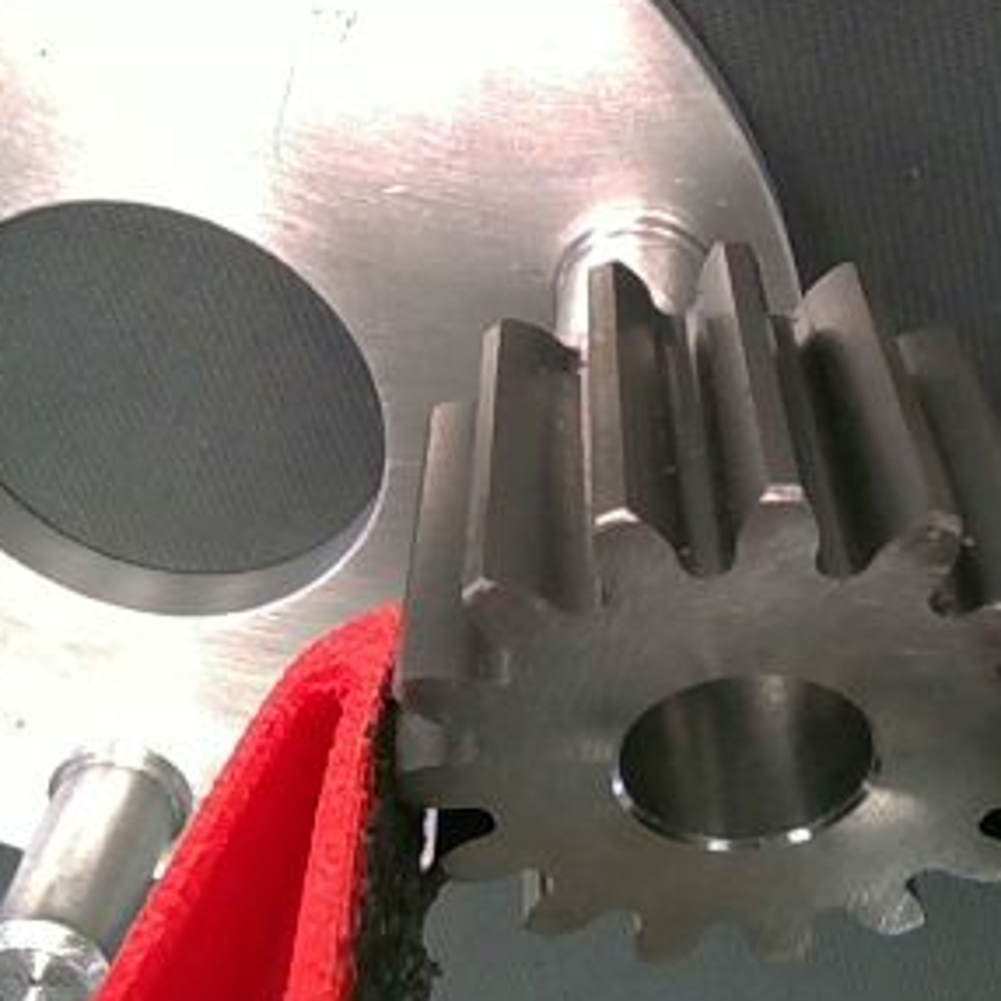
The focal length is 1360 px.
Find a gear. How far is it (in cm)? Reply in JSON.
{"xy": [743, 659], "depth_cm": 7.7}
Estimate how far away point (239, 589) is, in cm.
15.6
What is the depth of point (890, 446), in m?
0.078
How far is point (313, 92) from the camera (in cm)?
12.4
